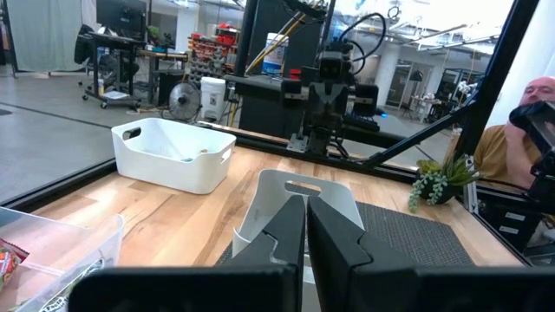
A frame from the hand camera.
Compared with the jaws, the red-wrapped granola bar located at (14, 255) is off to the left.
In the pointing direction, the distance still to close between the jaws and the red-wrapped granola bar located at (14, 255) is 138 millimeters.
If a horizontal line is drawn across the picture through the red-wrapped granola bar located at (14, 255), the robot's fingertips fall above it.
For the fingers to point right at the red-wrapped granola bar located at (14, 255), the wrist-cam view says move down.
